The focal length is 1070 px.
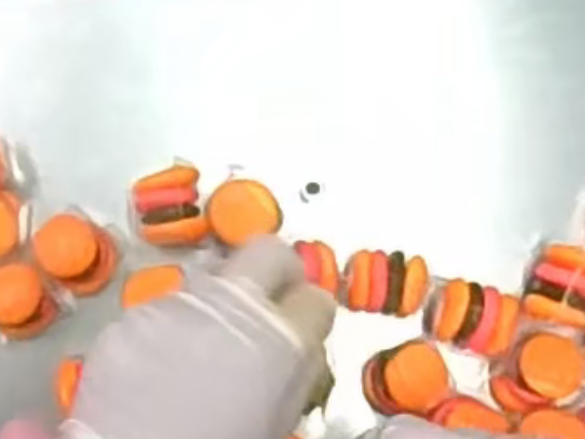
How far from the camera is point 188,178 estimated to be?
18.42 inches

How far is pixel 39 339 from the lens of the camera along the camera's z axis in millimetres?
482

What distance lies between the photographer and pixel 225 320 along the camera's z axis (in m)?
0.386

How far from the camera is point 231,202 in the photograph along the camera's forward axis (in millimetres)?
467

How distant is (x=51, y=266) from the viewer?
1.492ft
